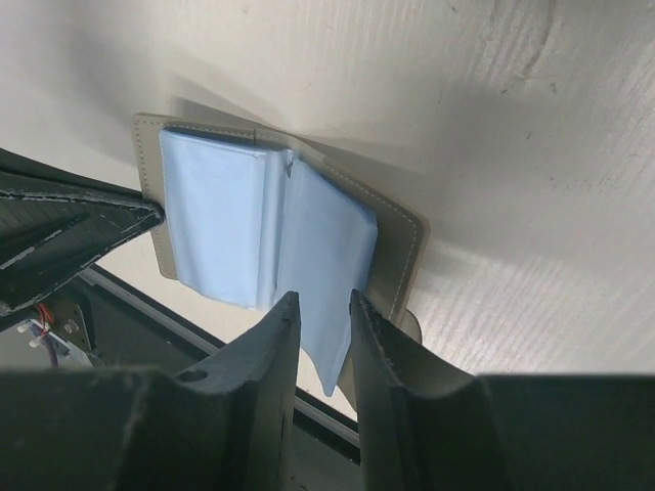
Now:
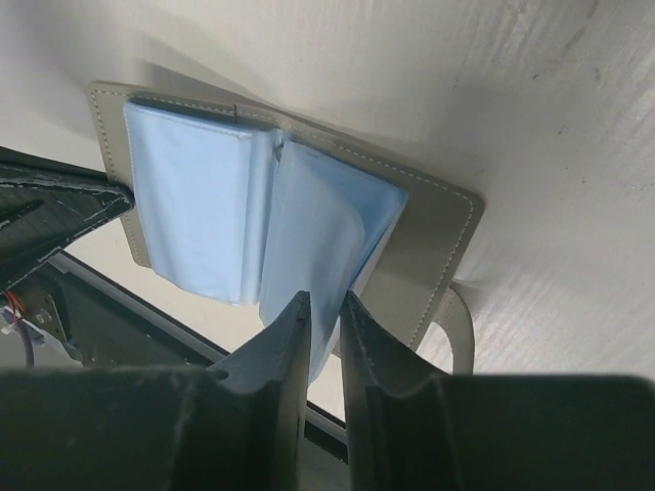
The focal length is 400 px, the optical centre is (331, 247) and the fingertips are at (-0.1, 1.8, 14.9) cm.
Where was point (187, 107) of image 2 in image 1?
[213, 133]
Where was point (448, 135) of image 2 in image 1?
[435, 143]
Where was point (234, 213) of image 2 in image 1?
[251, 220]
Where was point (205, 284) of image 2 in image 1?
[225, 291]
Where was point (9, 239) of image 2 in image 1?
[58, 247]
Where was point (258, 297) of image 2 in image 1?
[272, 301]
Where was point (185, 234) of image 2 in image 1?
[208, 241]
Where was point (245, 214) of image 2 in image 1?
[260, 224]
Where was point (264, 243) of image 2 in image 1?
[278, 251]
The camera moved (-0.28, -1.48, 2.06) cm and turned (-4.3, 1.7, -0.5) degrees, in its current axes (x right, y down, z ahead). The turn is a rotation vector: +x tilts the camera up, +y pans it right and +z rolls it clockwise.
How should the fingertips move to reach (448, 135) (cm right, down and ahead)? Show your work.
Match in image 1: (435, 143)
Lens distortion: small
With the camera's turn undone = (435, 143) rotated by (4.3, -1.7, 0.5) degrees = (426, 112)
Shift in y = 112 - 135 = -23 px
Pixels from centre = 112 - 247 = -135 px
Depth = (focal length * move down - pixels from centre * move ahead) / shift = (400 * (-1.48) - (-135) * 2.06) / (-23) = (-592 - (-278.1)) / (-23) = -313.9 / (-23) = 13.6 cm
Right of the camera = (x - centre x) * depth / focal length = (448 - 331) * 13.6 / 400 = 4.0 cm
Down from the camera = (y - centre y) * depth / focal length = (135 - 247) * 13.6 / 400 = -3.8 cm
Offset = (right, down, depth) - fingertips = (4.0, -3.8, 13.6) - (-0.1, 1.8, 14.9) = (4.1, -5.6, -1.3) cm
Between the fingers? no
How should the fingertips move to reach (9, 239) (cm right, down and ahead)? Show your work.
Match in image 1: (58, 247)
Lens distortion: small
With the camera's turn undone = (58, 247) rotated by (4.3, -1.7, 0.5) degrees = (39, 214)
Shift in x = 39 - 9 = 30 px
Pixels from centre = 39 - 331 = -292 px
Depth = (focal length * move right - pixels from centre * move ahead) / shift = (400 * (-0.28) - (-292) * 2.06) / 30 = (-112 - (-601.52)) / 30 = 489.52 / 30 = 16.3 cm
Right of the camera ≈ -13.4 cm
Down from the camera ≈ -0.3 cm
Offset = (right, down, depth) - fingertips = (-13.4, -0.3, 16.3) - (-0.1, 1.8, 14.9) = (-13.3, -2.1, 1.4) cm
Between the fingers? no
